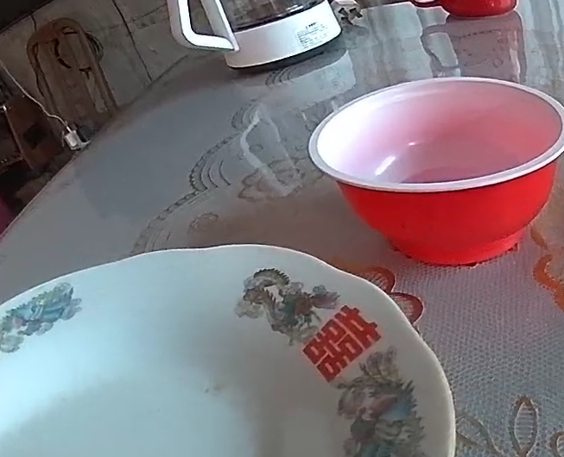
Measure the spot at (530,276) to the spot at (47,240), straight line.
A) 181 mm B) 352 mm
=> B) 352 mm
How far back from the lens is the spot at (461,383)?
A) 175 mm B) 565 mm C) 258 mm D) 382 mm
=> A) 175 mm
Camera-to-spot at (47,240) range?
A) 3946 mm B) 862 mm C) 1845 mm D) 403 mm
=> D) 403 mm
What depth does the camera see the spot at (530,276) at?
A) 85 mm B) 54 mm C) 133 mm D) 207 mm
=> D) 207 mm
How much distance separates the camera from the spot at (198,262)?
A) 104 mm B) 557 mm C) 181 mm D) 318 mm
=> C) 181 mm
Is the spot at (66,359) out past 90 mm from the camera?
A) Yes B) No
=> A) Yes
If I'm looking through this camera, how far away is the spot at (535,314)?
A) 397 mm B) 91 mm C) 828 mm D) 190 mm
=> D) 190 mm
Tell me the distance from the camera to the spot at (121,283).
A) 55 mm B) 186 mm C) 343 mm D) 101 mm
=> B) 186 mm
